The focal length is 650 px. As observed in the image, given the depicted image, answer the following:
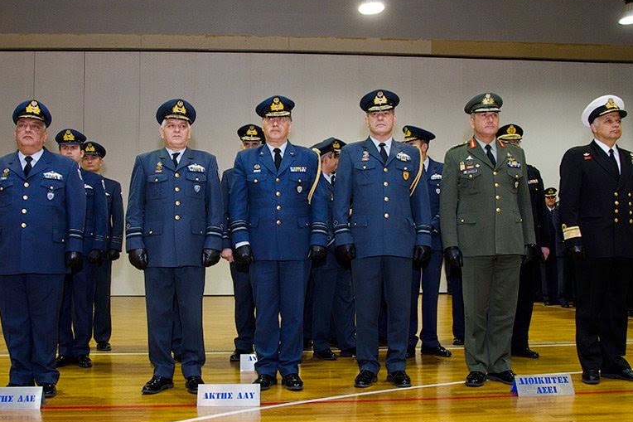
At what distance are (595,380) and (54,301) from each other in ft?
11.6

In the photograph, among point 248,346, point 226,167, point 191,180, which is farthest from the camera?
point 226,167

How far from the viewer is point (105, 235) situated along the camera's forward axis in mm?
5565

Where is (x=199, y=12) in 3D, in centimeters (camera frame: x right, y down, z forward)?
(-223, -376, 1248)

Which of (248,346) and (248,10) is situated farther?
(248,10)

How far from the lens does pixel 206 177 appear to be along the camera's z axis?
4.25 metres

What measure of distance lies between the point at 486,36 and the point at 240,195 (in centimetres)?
1026

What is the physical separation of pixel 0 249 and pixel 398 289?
2520 mm

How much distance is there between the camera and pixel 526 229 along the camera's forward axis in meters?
4.50

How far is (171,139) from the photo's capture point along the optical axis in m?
4.28

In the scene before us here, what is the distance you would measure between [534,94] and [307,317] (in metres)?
9.17

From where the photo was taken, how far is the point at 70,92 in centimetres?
1233

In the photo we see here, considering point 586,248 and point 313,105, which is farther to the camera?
point 313,105

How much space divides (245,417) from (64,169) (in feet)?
6.53

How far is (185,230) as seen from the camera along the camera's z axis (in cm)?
413

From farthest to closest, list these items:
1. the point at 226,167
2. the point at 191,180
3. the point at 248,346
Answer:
the point at 226,167
the point at 248,346
the point at 191,180

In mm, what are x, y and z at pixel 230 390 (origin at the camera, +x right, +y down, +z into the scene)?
(-505, 1059, 3822)

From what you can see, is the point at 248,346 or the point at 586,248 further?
the point at 248,346

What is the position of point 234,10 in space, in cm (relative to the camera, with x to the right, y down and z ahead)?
(-156, -382, 1254)

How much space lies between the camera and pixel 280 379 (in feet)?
15.1

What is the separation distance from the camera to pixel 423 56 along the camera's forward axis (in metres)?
13.1

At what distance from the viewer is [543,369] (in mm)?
4907

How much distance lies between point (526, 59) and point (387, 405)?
11.0 meters
